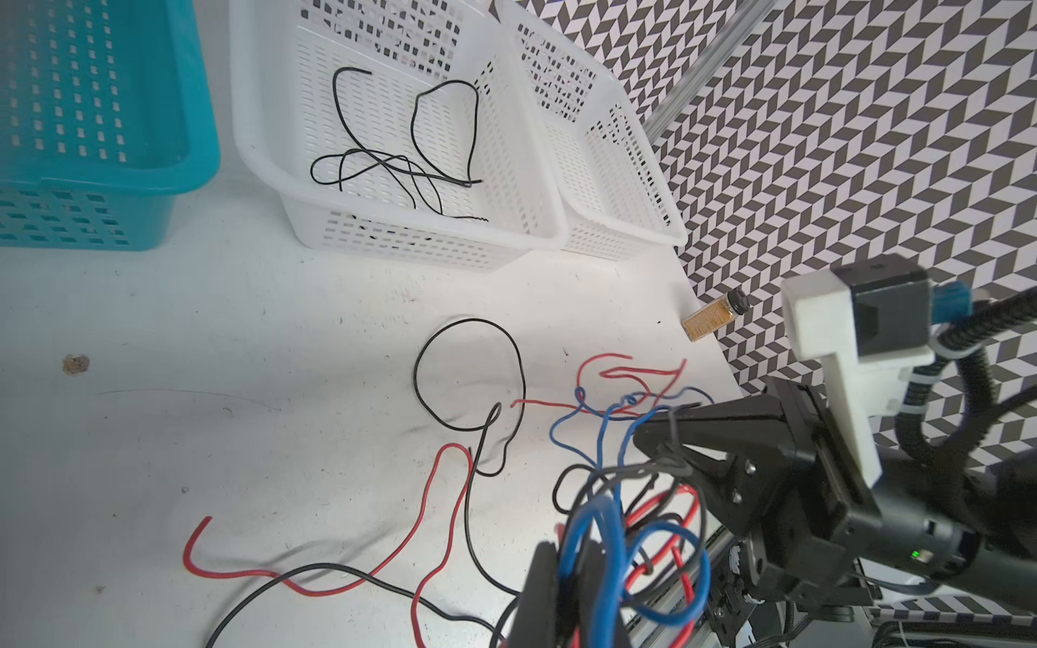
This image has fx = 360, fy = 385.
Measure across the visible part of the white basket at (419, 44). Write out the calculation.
Physical span ≈ 29.4 cm
Edges: (234, 135), (543, 135)
Apparent span = 543 − 234 = 309 px
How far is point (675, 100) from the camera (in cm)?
75.9
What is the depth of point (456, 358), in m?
0.38
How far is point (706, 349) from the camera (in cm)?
68.2
